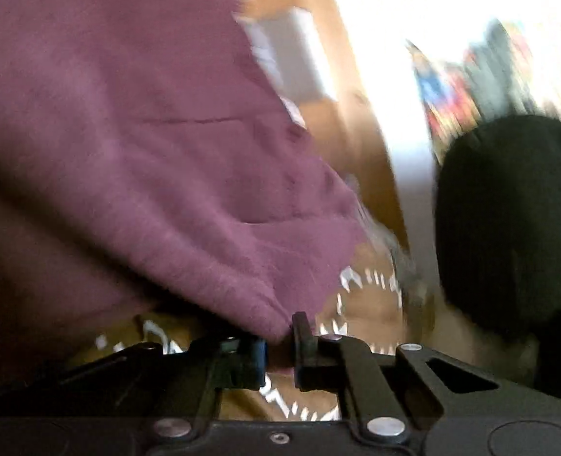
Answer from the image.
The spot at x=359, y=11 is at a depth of 20 inches.
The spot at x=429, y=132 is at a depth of 22 inches.
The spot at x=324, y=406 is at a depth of 8 inches.
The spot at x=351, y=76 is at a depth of 19 inches.
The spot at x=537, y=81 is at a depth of 19 inches.
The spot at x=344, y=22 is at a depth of 18 inches.
